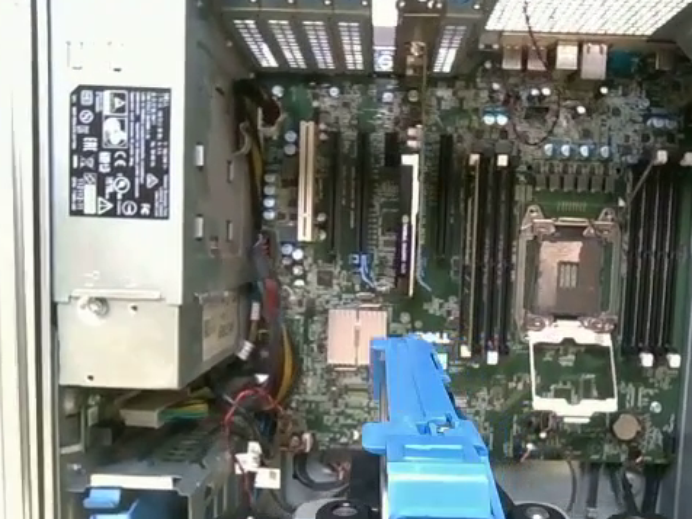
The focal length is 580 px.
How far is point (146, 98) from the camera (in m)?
0.29
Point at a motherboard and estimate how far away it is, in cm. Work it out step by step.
Position in the image: (487, 214)
Endpoints: (279, 250), (686, 259)
Size in the image = √((686 - 279)² + (259 - 250)²) = 407 px
True size ≈ 31.1 cm
Distance from the camera = focal length · true size / size in the image = 580 · 31.1 / 407 = 44.3 cm
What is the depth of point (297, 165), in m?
0.43
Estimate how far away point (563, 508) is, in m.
0.47
